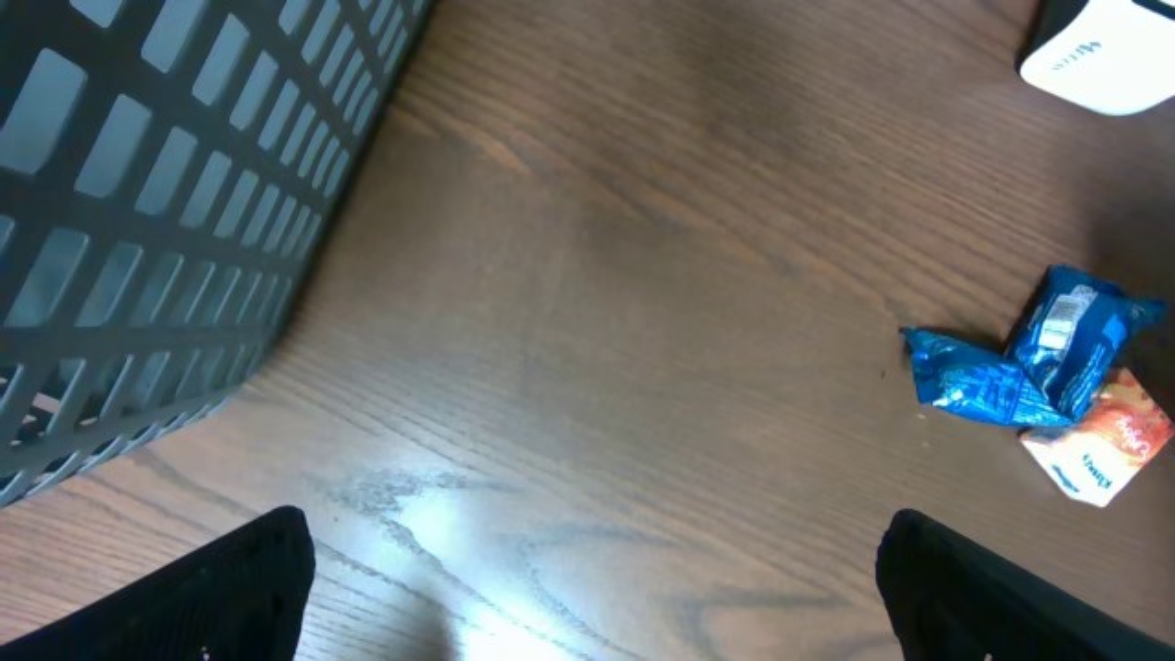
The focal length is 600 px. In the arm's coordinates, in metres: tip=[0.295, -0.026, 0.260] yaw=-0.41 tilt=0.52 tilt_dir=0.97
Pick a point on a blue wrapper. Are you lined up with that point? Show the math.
Blue wrapper: pixel (1029, 358)
Where the gripper would land: (540, 408)
Error right in the picture ≈ 0.301 m
Error up in the picture ≈ 0.034 m
Picture right, in the arm's axes = (cos(yaw), sin(yaw)) = (cos(-0.41), sin(-0.41)) = (0.917, -0.399)
Picture up, in the arm's axes = (-sin(yaw), cos(yaw)) = (0.399, 0.917)
Move = error right · picture right + error up · picture up = 0.301 · (0.917, -0.399) + 0.034 · (0.399, 0.917) = (0.290, -0.089) m
New position = tip + move = (0.295, -0.026) + (0.290, -0.089) = (0.585, -0.115) m
Distance to move = √(0.290² + (-0.089)²) = 0.303 m
Lined up (within 0.02 m)? 0.303 ≥ 0.02, so no
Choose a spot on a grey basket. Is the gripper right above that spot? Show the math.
Grey basket: pixel (167, 204)
Where the gripper would land: (540, 408)
Error right in the picture ≈ -0.124 m
Error up in the picture ≈ 0.076 m
Picture right, in the arm's axes = (cos(yaw), sin(yaw)) = (cos(-0.41), sin(-0.41)) = (0.917, -0.399)
Picture up, in the arm's axes = (-sin(yaw), cos(yaw)) = (0.399, 0.917)
Move = error right · picture right + error up · picture up = -0.124 · (0.917, -0.399) + 0.076 · (0.399, 0.917) = (-0.083, 0.119) m
New position = tip + move = (0.295, -0.026) + (-0.083, 0.119) = (0.212, 0.093) m
Distance to move = √((-0.083)² + 0.119²) = 0.145 m
Lined up (within 0.02 m)? 0.145 ≥ 0.02, so no
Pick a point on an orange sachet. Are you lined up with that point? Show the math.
Orange sachet: pixel (1102, 441)
Where the gripper would land: (540, 408)
Error right in the picture ≈ 0.344 m
Error up in the picture ≈ -0.015 m
Picture right, in the arm's axes = (cos(yaw), sin(yaw)) = (cos(-0.41), sin(-0.41)) = (0.917, -0.399)
Picture up, in the arm's axes = (-sin(yaw), cos(yaw)) = (0.399, 0.917)
Move = error right · picture right + error up · picture up = 0.344 · (0.917, -0.399) + (-0.015) · (0.399, 0.917) = (0.309, -0.151) m
New position = tip + move = (0.295, -0.026) + (0.309, -0.151) = (0.604, -0.177) m
Distance to move = √(0.309² + (-0.151)²) = 0.344 m
Lined up (within 0.02 m)? 0.344 ≥ 0.02, so no
